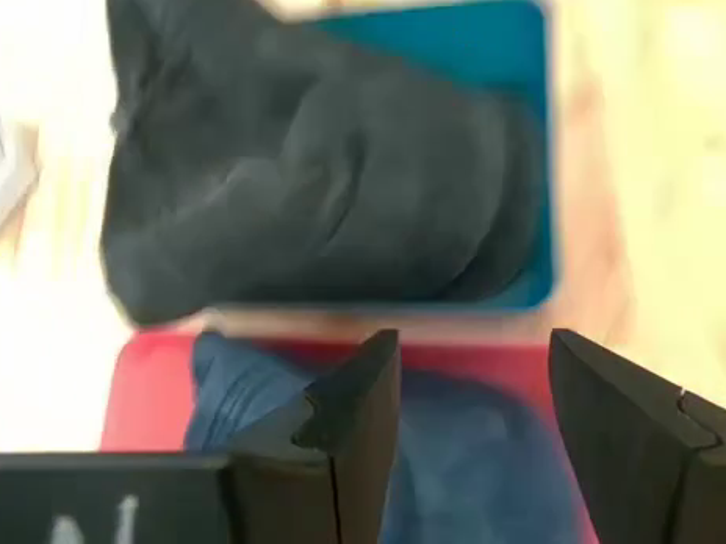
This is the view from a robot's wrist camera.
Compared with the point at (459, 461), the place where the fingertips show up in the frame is higher.
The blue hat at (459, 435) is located 14.6 centimeters from the end effector's fingertips.
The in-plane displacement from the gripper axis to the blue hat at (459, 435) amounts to 0.3 centimeters right and 10.3 centimeters down.
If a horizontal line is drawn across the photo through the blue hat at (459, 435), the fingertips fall above it.
